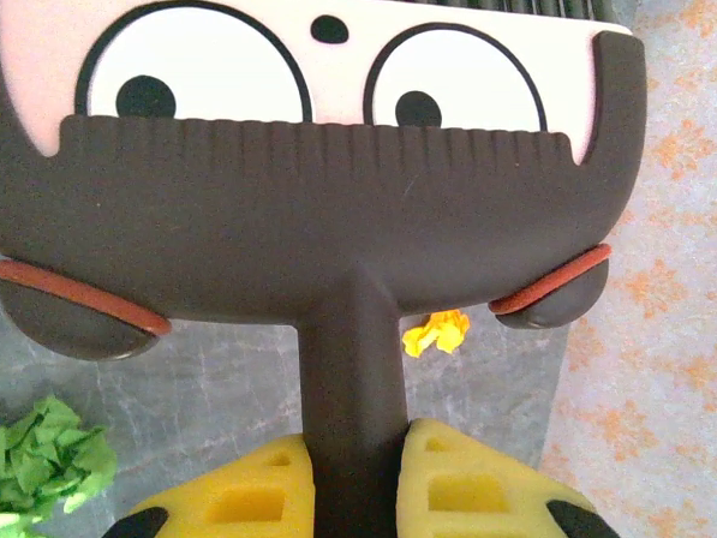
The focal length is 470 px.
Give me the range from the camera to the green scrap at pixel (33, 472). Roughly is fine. The green scrap at pixel (33, 472) sits about 17 centimetres away.
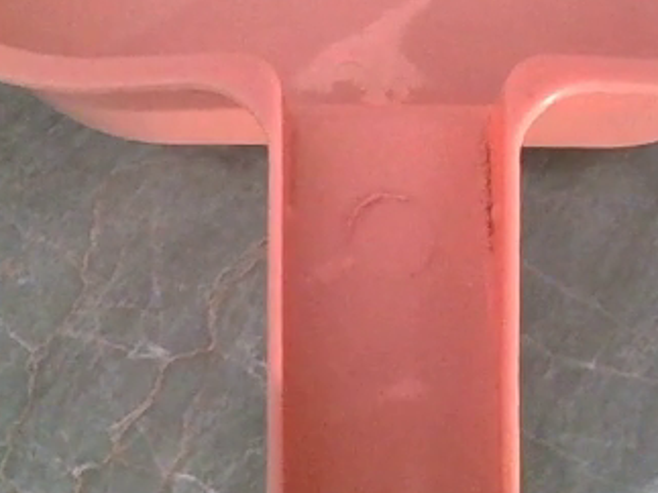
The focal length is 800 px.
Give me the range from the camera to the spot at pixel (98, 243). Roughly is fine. The spot at pixel (98, 243) sits about 14 centimetres away.
